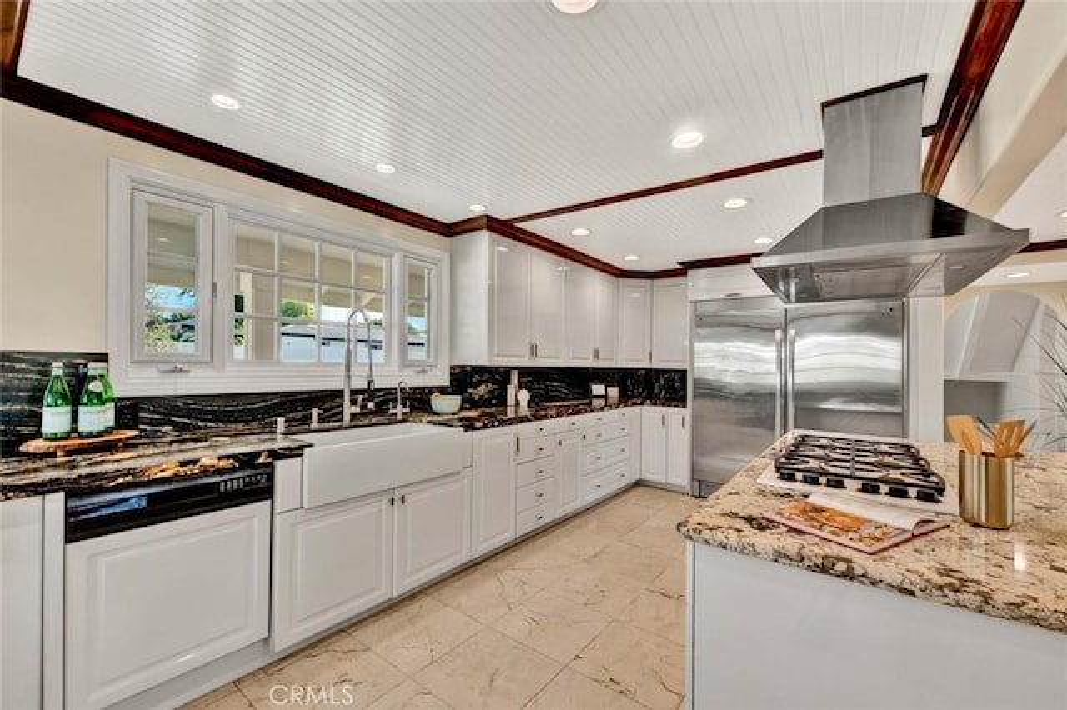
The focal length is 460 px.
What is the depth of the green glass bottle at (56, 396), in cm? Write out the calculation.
Opposite edges: (56, 361), (56, 439)
Real size ≈ 30.6 cm
Size in pixels = 439 − 361 = 78 px
Depth = focal length × real size ÷ size in pixels = 460 × 30.6 ÷ 78 = 180.5 cm
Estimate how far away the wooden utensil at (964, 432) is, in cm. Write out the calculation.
Opposite edges: (956, 414), (974, 454)
Real size ≈ 10.8 cm
Size in pixels = √((974 − 956)² + (454 − 414)²) = 44 px
Depth = focal length × real size ÷ size in pixels = 460 × 10.8 ÷ 44 = 112.9 cm
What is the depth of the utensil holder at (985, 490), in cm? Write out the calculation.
Opposite edges: (985, 451), (986, 528)
Real size ≈ 18.7 cm
Size in pixels = √((986 − 985)² + (528 − 451)²) = 77 px
Depth = focal length × real size ÷ size in pixels = 460 × 18.7 ÷ 77 = 111.7 cm
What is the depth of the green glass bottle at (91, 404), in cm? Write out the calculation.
Opposite edges: (92, 362), (91, 436)
Real size ≈ 30.0 cm
Size in pixels = √((92 − 91)² + (436 − 362)²) = 74 px
Depth = focal length × real size ÷ size in pixels = 460 × 30.0 ÷ 74 = 186.5 cm
